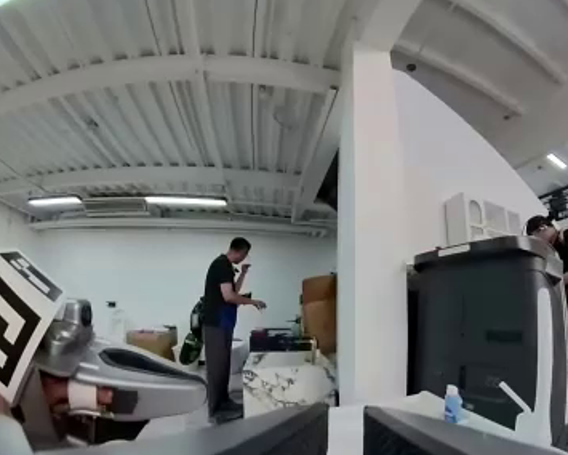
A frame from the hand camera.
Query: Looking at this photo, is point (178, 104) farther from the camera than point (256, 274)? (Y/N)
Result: N
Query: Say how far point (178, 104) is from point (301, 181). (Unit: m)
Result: 1.6 m
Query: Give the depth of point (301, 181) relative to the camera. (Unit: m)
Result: 3.1 m
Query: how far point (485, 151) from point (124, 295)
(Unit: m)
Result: 6.1 m
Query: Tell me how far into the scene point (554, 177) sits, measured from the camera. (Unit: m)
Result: 3.6 m
